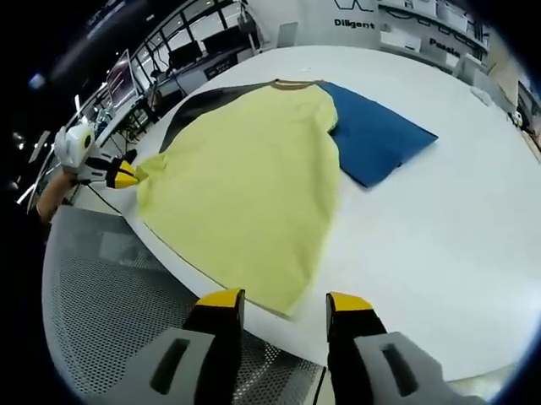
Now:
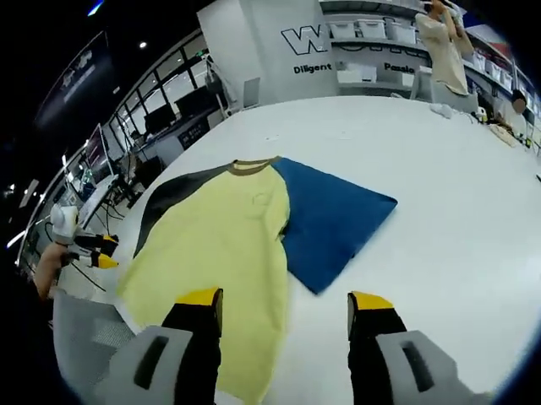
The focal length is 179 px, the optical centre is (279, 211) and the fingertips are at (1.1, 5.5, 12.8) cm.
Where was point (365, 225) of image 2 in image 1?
[410, 144]
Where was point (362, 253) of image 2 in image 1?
[407, 166]
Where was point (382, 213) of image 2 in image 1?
[425, 141]
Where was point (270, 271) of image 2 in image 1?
[320, 160]
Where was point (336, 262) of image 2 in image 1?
[383, 166]
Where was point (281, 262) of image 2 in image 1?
[332, 153]
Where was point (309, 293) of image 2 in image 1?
[359, 186]
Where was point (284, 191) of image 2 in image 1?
[331, 103]
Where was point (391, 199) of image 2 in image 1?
[432, 134]
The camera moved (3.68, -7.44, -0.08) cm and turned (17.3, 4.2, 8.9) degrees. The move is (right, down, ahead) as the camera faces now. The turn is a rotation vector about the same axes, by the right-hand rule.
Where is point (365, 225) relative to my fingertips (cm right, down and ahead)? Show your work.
Match in image 1: (410, 144)
Lens distortion: too large to triangulate
Estimated depth ≈ 21.9 cm
Right of the camera ≈ 11.4 cm
Down from the camera ≈ 2.0 cm
Offset = (right, down, depth) - fingertips = (11.4, 2.0, 21.9) - (1.1, 5.5, 12.8) = (10.3, -3.5, 9.1) cm
Between the fingers? no
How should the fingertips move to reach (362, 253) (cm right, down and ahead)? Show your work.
Match in image 1: (407, 166)
Lens distortion: too large to triangulate
Estimated depth ≈ 20.0 cm
Right of the camera ≈ 10.2 cm
Down from the camera ≈ 5.3 cm
Offset = (right, down, depth) - fingertips = (10.2, 5.3, 20.0) - (1.1, 5.5, 12.8) = (9.1, -0.2, 7.2) cm
Between the fingers? no
